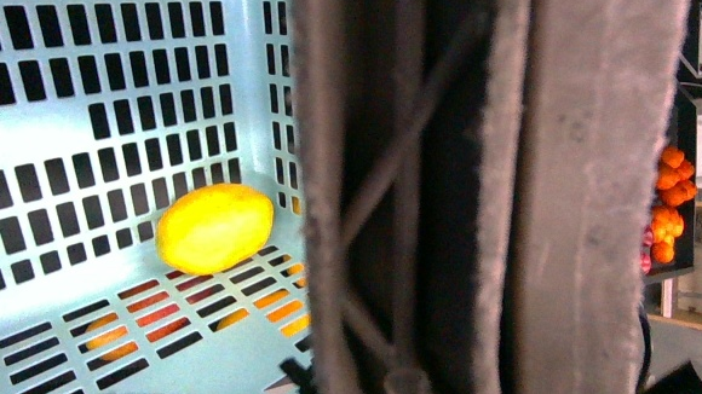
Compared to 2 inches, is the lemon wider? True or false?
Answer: True.
